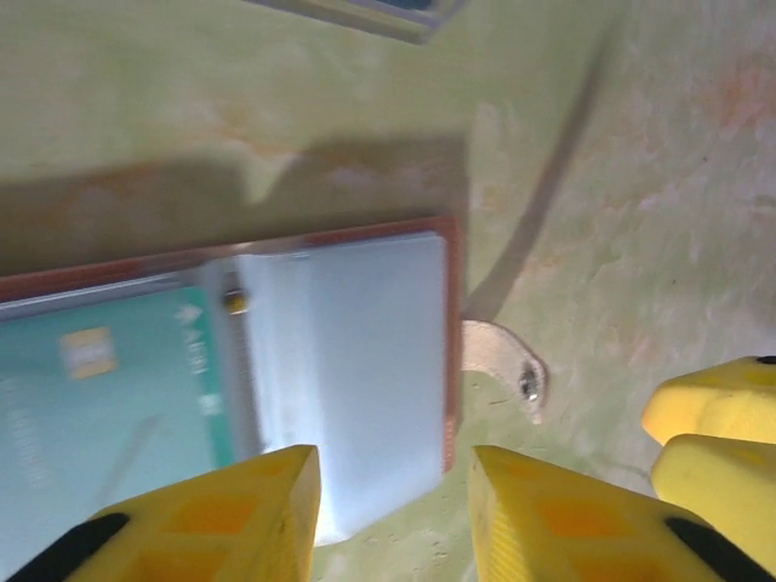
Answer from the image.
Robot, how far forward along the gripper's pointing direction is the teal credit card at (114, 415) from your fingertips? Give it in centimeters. about 1.2 centimeters
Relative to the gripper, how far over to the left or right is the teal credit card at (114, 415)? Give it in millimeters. left: 65 millimeters
